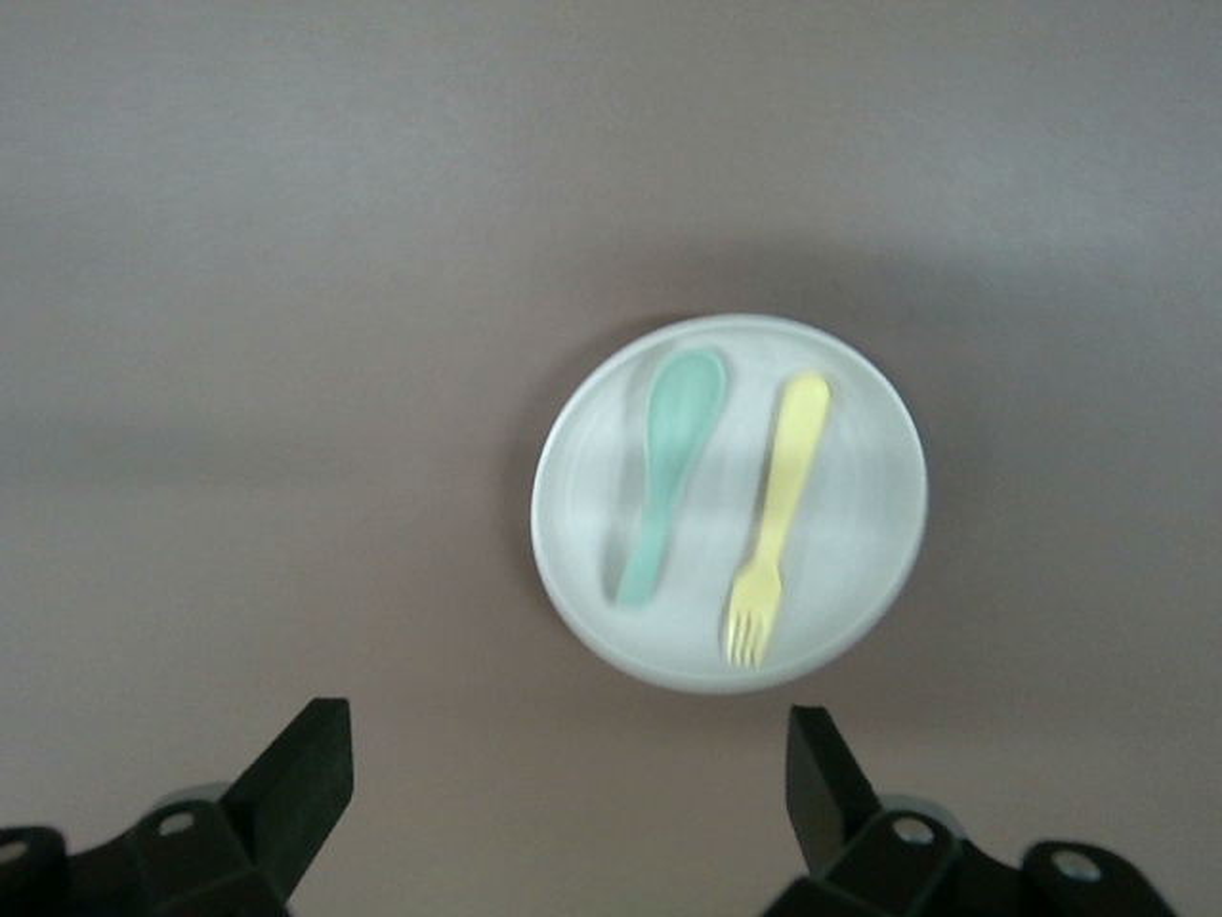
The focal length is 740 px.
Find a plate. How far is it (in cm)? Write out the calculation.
Position in the image: (860, 520)
Edge pixels: (531, 504), (925, 504)
Size in the image = 925 - 531 = 394 px
Actual size ≈ 20.2 cm
Depth = focal length * actual size / size in the image = 740 * 20.2 / 394 = 37.9 cm
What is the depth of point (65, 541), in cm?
37.2
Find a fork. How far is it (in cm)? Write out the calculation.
Position in the image: (804, 396)
Edge pixels: (739, 663), (811, 372)
Size in the image = sqrt((811 - 739)^2 + (663 - 372)^2) = 300 px
Actual size ≈ 16.4 cm
Depth = focal length * actual size / size in the image = 740 * 16.4 / 300 = 40.5 cm
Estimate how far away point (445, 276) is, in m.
0.344
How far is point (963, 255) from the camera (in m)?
0.355
